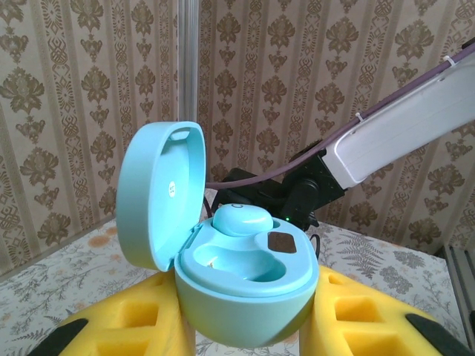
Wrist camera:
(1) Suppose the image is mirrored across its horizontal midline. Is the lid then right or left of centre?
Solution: left
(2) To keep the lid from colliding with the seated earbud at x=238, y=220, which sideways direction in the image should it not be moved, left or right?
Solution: right
